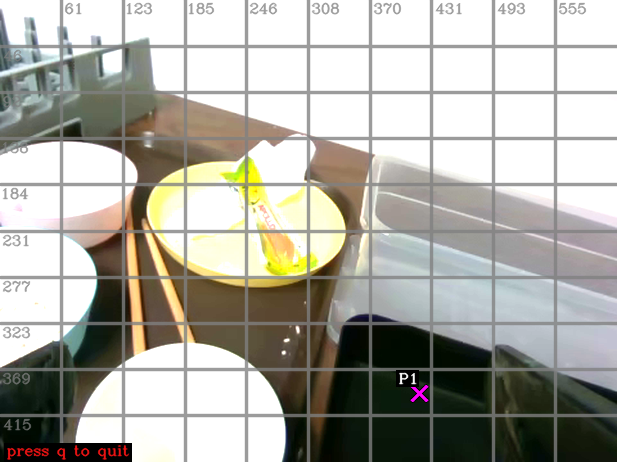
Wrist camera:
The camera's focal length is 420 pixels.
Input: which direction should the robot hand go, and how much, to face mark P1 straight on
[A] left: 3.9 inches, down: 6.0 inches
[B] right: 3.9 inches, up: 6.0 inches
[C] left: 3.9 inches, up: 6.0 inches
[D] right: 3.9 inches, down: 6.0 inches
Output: D
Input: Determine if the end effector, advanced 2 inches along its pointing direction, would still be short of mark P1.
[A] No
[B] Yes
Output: B
